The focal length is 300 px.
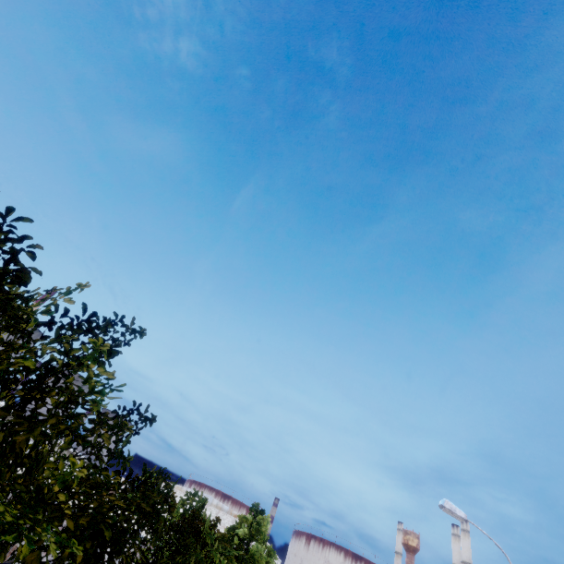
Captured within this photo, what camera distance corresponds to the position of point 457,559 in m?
74.1

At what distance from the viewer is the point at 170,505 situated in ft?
39.5

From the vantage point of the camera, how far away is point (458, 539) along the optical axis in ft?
252

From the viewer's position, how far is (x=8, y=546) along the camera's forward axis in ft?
11.8

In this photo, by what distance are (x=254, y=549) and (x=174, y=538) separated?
16.9 m

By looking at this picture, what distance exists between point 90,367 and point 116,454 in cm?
289

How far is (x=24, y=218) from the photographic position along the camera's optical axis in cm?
387

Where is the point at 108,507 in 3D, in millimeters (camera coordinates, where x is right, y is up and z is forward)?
(-1936, -2506, 3290)

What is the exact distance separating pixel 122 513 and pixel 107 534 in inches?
34.0

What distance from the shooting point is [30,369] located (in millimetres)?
3783

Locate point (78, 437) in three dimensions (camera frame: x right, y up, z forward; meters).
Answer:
(-2.06, -1.57, 2.99)

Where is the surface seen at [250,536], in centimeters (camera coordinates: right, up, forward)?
(-256, -2044, 2377)

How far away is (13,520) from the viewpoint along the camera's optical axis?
2.39 m

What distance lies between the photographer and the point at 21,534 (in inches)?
112

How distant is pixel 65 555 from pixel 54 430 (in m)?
1.31

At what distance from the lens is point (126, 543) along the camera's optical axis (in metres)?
9.98
